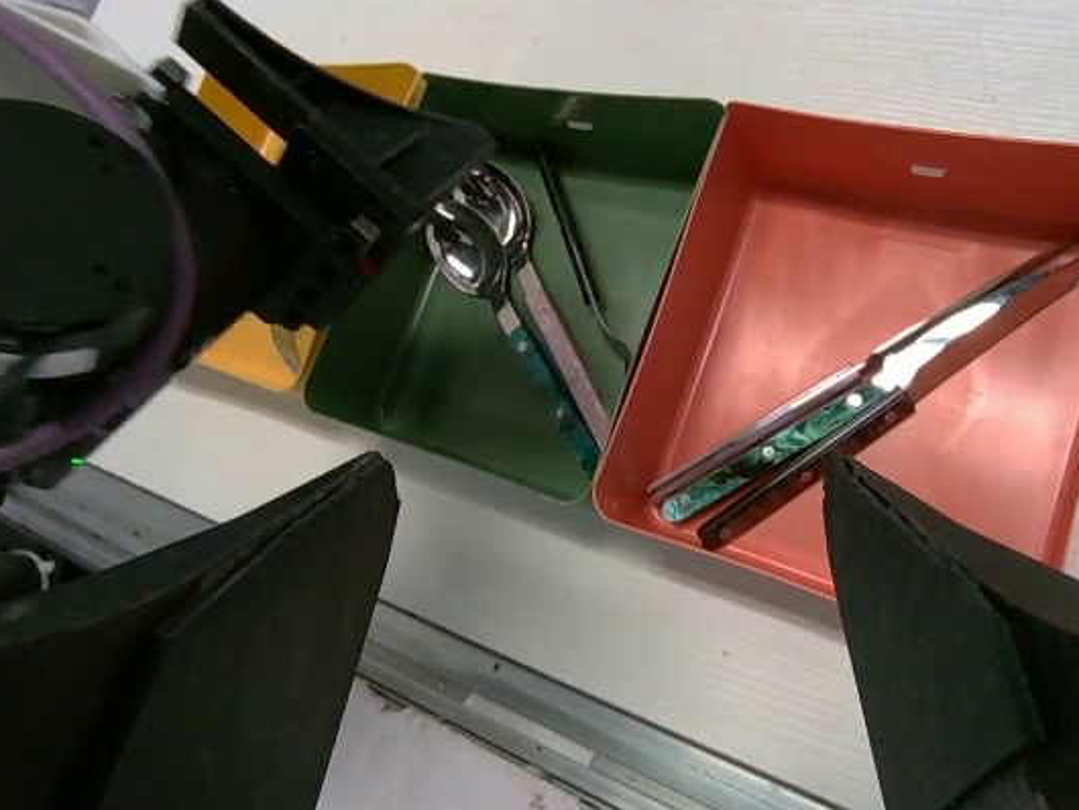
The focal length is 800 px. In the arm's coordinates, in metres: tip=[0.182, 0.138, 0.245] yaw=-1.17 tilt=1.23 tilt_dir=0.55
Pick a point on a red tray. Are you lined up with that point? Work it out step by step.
Red tray: at (833, 230)
Going straight down, the gripper lands at: (822, 572)
Offset right in the image ≈ 0.016 m
Offset up in the image ≈ 0.166 m
Image right, in the arm's axes = (cos(yaw), sin(yaw)) = (cos(-1.17), sin(-1.17)) = (0.390, -0.921)
Image up, in the arm's axes = (-sin(yaw), cos(yaw)) = (0.921, 0.390)
Move = offset right * image right + offset up * image up = 0.016 * (0.390, -0.921) + 0.166 * (0.921, 0.390) = (0.159, 0.050) m
New position = tip + move = (0.182, 0.138) + (0.159, 0.050) = (0.341, 0.188) m
Distance to move = sqrt(0.159^2 + 0.050^2) = 0.167 m
Lined up (within 0.02 m)? 0.167 >= 0.02, so no
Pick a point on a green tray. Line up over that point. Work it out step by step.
Green tray: at (418, 367)
Going straight down, the gripper lands at: (822, 572)
Offset right in the image ≈ -0.230 m
Offset up in the image ≈ 0.122 m
Image right, in the arm's axes = (cos(yaw), sin(yaw)) = (cos(-1.17), sin(-1.17)) = (0.390, -0.921)
Image up, in the arm's axes = (-sin(yaw), cos(yaw)) = (0.921, 0.390)
Move = offset right * image right + offset up * image up = -0.230 * (0.390, -0.921) + 0.122 * (0.921, 0.390) = (0.023, 0.259) m
New position = tip + move = (0.182, 0.138) + (0.023, 0.259) = (0.205, 0.397) m
Distance to move = sqrt(0.023^2 + 0.259^2) = 0.260 m
Lined up before the move (within 0.02 m)? 0.260 >= 0.02, so no
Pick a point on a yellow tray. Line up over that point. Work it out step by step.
Yellow tray: at (263, 353)
Going straight down, the gripper lands at: (822, 572)
Offset right in the image ≈ -0.350 m
Offset up in the image ≈ 0.145 m
Image right, in the arm's axes = (cos(yaw), sin(yaw)) = (cos(-1.17), sin(-1.17)) = (0.390, -0.921)
Image up, in the arm's axes = (-sin(yaw), cos(yaw)) = (0.921, 0.390)
Move = offset right * image right + offset up * image up = -0.350 * (0.390, -0.921) + 0.145 * (0.921, 0.390) = (-0.003, 0.379) m
New position = tip + move = (0.182, 0.138) + (-0.003, 0.379) = (0.179, 0.517) m
Distance to move = sqrt((-0.003)^2 + 0.379^2) = 0.379 m
Lined up before the move (within 0.02 m)? 0.379 >= 0.02, so no
